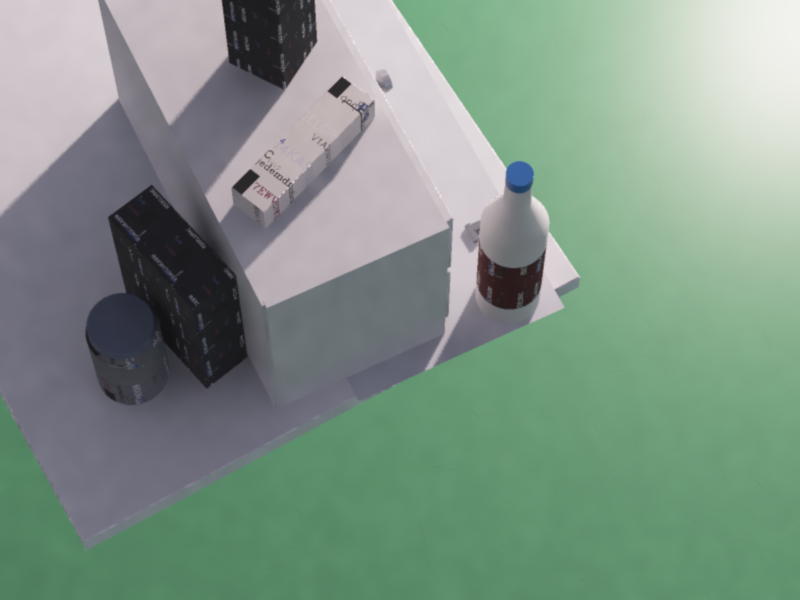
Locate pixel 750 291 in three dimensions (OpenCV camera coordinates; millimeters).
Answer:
(518, -13, 3498)

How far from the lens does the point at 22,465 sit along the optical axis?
133.07 inches

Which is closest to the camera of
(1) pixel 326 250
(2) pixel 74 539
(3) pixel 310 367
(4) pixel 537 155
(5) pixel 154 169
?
(1) pixel 326 250

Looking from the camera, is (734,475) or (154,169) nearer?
(154,169)

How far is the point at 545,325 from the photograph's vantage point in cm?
347.4

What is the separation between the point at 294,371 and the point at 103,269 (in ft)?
0.973

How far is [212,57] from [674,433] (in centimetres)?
110.4

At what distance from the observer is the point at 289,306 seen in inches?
98.07

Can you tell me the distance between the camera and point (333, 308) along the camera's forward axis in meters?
2.548

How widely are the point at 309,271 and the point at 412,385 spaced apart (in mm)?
966

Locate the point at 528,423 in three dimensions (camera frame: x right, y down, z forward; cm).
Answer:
(18.5, 17.8, 340.8)

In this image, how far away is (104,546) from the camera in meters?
3.329

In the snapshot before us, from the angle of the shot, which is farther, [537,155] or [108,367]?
[537,155]

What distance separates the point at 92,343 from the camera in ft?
8.528

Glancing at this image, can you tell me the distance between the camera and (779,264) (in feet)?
11.538

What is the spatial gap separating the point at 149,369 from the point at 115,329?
70 mm

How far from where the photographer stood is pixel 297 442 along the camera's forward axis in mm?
3395

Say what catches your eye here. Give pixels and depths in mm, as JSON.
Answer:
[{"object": "box", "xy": [180, 285], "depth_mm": 2537}]
